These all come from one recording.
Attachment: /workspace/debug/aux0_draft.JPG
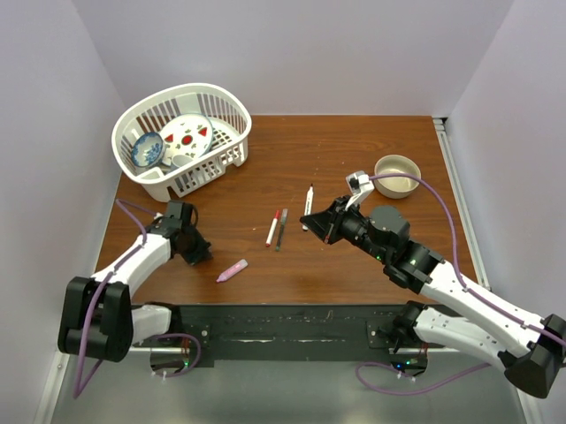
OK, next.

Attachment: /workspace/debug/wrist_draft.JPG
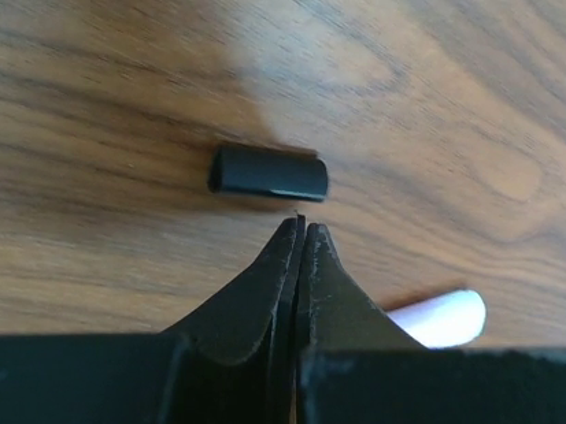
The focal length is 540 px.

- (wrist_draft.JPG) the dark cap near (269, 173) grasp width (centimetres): 1.2
